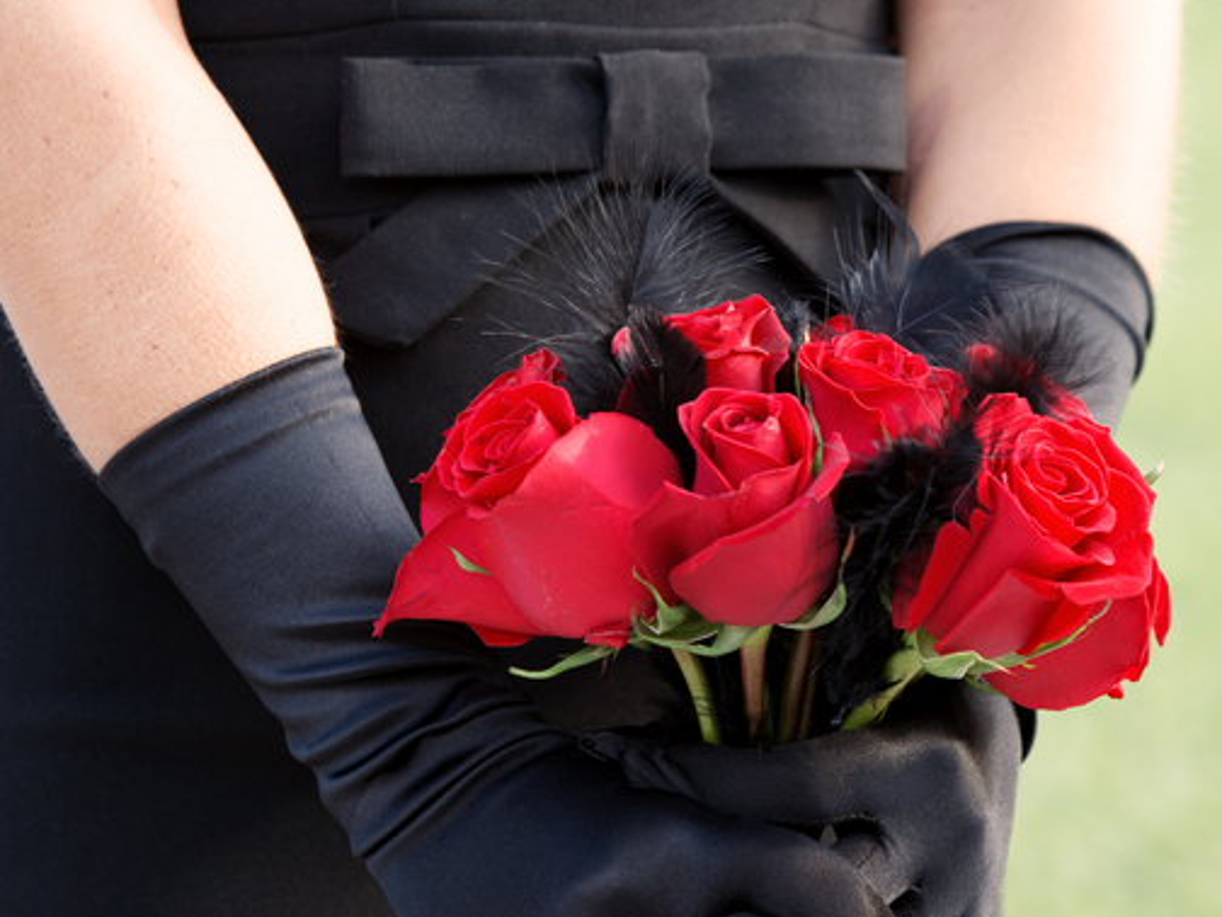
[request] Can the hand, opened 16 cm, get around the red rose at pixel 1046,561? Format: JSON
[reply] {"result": true}
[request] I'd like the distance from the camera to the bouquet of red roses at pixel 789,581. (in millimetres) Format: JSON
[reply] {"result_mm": 882}
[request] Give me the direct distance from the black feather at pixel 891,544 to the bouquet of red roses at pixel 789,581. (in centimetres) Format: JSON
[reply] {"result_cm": 4.0}
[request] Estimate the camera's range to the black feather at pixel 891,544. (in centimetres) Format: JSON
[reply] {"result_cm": 90.7}
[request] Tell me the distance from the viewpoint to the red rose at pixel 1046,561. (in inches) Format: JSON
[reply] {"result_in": 34.5}
